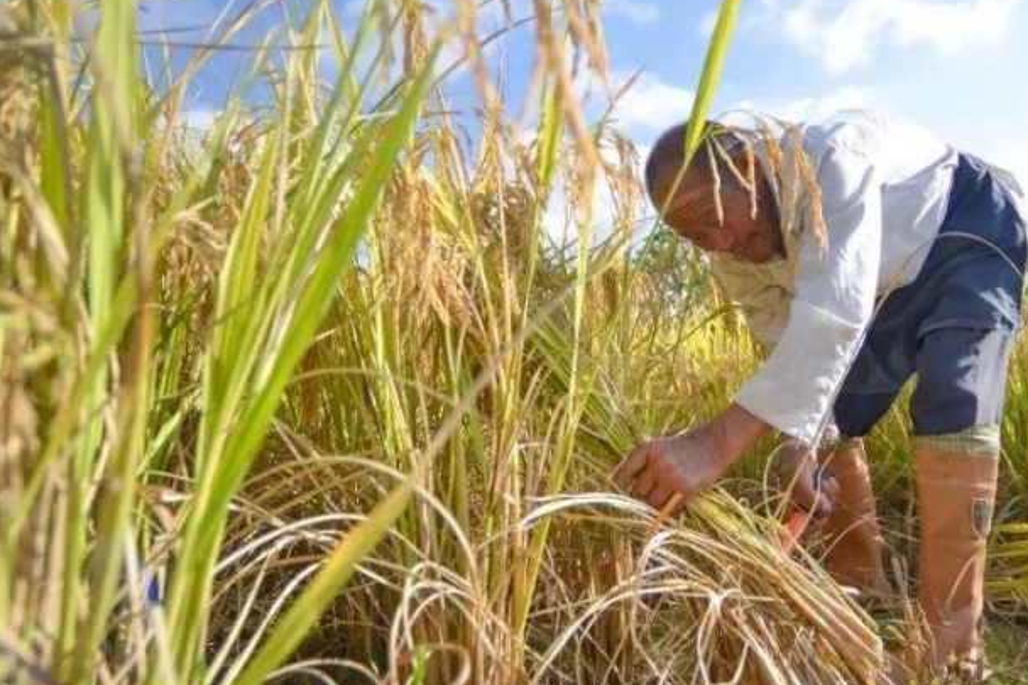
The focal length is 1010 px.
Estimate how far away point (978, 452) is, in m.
1.68
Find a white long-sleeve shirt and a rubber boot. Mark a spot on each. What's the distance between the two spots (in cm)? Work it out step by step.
White long-sleeve shirt: pixel (837, 273), depth ~ 150.0 cm
Rubber boot: pixel (956, 538), depth ~ 165.0 cm
Difference in the image plane ~ 47.9 cm
Depth difference = 165.0 - 150.0 = 15.0 cm
Distance = sqrt(difference in the image plane**2 + depth difference**2) = sqrt(47.9**2 + 15.0**2) = 50.2 cm
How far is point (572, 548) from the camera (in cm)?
129.9
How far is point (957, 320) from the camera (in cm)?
175.7
